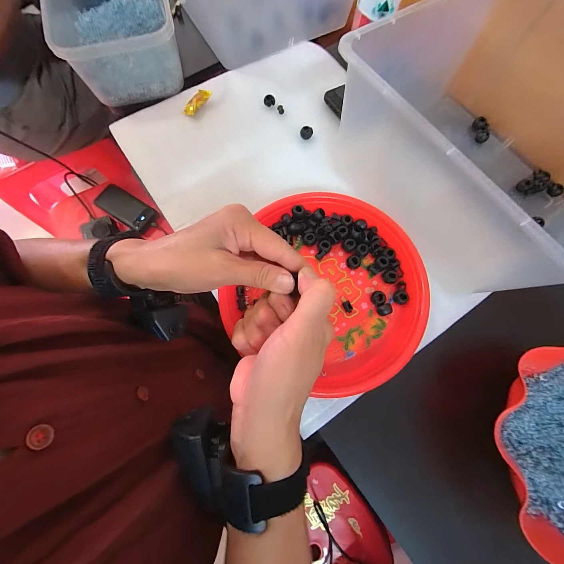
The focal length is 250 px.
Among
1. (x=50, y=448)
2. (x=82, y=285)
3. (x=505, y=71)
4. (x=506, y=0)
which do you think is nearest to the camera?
(x=50, y=448)

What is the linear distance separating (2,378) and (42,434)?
0.038m

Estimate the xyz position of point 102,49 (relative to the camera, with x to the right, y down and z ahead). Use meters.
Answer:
(-0.230, -0.297, 0.324)

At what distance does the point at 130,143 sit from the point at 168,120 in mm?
67

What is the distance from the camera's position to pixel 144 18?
0.433 metres

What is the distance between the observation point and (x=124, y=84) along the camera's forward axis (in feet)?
1.258

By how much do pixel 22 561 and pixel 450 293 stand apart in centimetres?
40.2

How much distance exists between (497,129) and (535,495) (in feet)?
1.687

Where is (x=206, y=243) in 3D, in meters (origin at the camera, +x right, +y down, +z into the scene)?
(-0.053, -0.027, 0.178)

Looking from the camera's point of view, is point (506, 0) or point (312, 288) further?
point (506, 0)

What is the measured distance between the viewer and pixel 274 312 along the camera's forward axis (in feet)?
0.627

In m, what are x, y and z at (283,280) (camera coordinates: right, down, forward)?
(0.001, -0.001, 0.188)

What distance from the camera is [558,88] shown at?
0.359m

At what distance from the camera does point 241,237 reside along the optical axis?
186 mm

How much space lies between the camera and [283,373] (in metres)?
0.158

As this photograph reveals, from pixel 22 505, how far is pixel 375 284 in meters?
0.333

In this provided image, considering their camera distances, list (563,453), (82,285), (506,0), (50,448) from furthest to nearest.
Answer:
(506,0)
(563,453)
(82,285)
(50,448)

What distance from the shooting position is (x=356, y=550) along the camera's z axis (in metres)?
0.487

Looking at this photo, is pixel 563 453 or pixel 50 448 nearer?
pixel 50 448

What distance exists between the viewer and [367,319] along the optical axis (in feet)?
1.021

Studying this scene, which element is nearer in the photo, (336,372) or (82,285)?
(82,285)

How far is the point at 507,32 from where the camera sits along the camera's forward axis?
35.1cm

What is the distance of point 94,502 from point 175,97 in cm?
50.2
